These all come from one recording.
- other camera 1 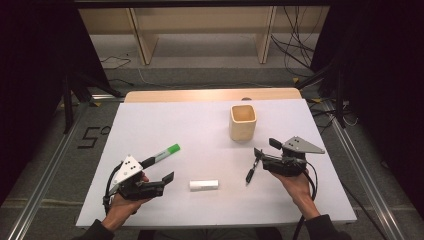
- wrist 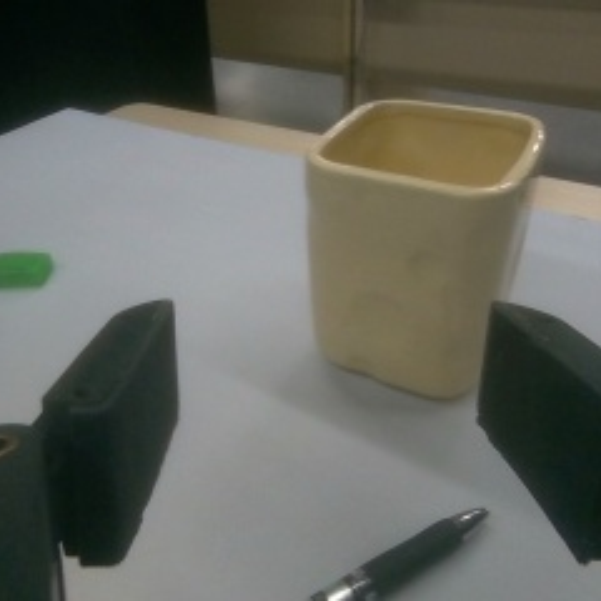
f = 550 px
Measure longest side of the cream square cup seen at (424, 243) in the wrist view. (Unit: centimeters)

It comes to about 13.2 cm.

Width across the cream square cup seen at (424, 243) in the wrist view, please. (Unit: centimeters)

Roughly 8.4 cm.

